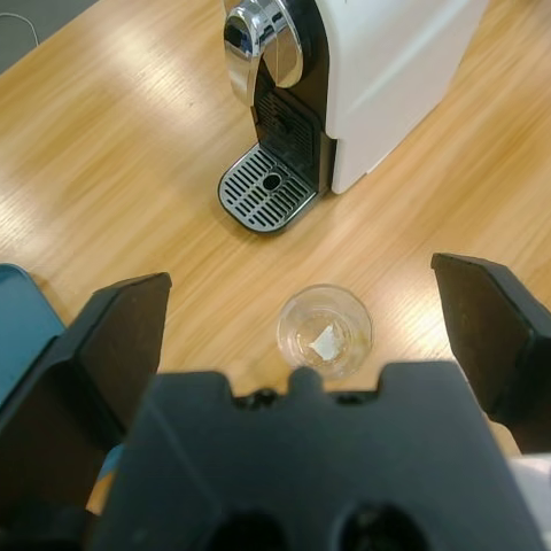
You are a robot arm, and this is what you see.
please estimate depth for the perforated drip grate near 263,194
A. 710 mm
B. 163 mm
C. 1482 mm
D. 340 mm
D
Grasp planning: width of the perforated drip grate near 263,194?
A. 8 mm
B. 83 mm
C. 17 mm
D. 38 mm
B
